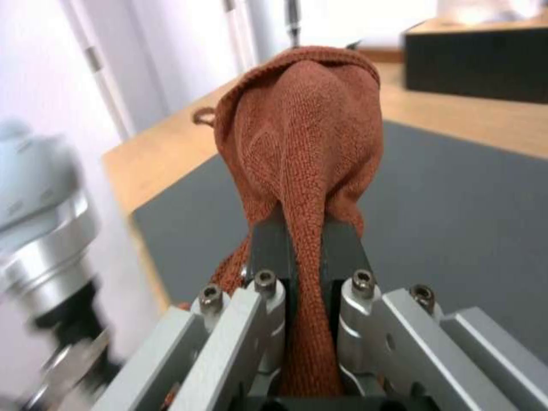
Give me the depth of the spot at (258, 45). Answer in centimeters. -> 107.5
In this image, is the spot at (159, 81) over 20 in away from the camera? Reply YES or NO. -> YES
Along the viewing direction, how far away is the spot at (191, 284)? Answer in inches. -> 13.0
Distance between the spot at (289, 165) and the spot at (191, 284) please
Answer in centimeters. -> 24.4
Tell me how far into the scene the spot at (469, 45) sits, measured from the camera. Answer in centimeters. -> 43.4
